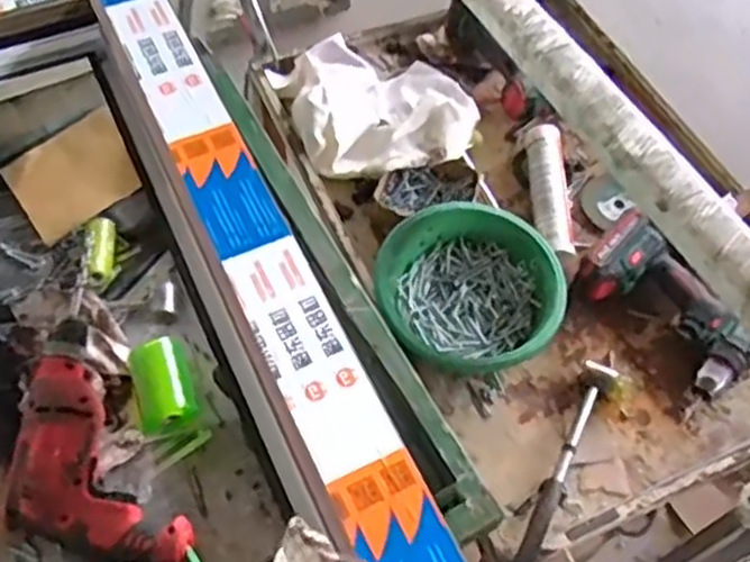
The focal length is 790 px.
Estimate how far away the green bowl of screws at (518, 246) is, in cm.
97.5
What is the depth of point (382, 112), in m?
1.107
